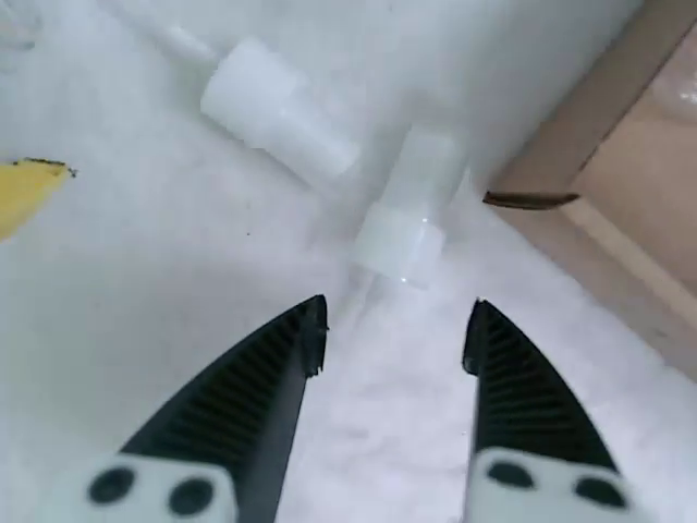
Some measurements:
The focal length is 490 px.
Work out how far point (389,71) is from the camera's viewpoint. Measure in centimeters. 14 cm
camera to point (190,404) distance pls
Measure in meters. 0.09 m
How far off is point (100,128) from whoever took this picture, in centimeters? 14 cm
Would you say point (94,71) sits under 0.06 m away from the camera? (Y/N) N
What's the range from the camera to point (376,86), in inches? 6 in
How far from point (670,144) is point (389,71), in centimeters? 9 cm
